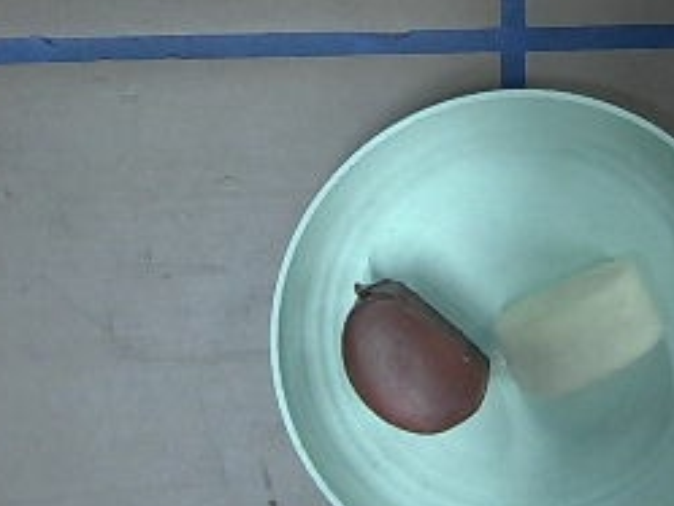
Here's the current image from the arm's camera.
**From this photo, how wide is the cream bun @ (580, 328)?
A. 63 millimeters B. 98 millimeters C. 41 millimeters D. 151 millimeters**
C

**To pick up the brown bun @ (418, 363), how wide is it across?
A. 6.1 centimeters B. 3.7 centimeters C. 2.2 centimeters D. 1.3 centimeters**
A

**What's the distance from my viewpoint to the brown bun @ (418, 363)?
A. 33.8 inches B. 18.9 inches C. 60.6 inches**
B

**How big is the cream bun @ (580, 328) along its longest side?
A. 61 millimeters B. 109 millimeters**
A

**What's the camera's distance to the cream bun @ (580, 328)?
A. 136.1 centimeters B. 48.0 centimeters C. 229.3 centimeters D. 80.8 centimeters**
B

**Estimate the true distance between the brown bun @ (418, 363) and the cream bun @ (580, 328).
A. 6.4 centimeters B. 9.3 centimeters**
A

